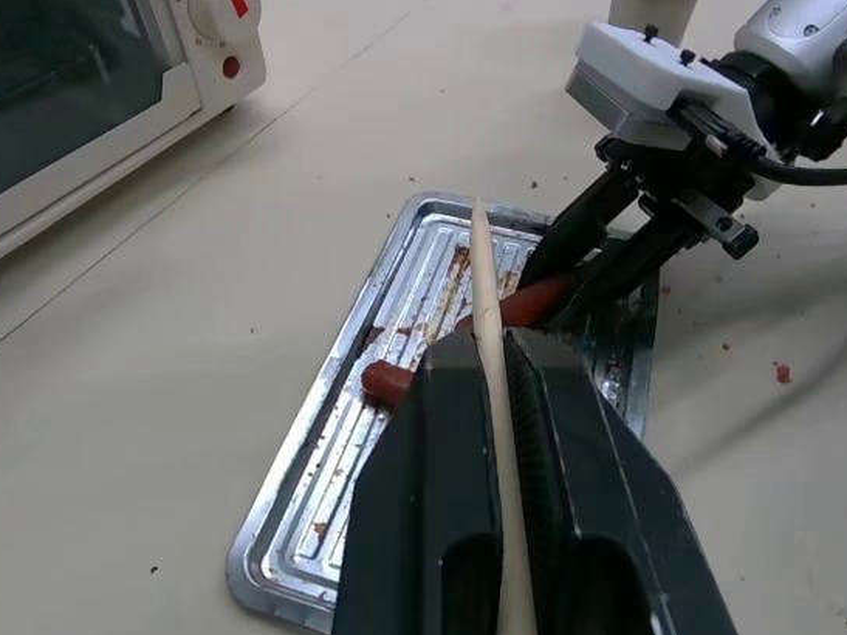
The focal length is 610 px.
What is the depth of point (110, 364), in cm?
28.9
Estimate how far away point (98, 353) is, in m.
0.29
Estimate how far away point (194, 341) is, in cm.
29.7
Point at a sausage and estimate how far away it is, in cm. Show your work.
Location: (387, 381)
Edges: (378, 400), (392, 364)
Size in pixels = √((392 − 378)² + (400 − 364)²) = 39 px
Physical size ≈ 1.7 cm
Distance from the camera = focal length × physical size ÷ size in pixels = 610 × 1.7 ÷ 39 = 26.6 cm
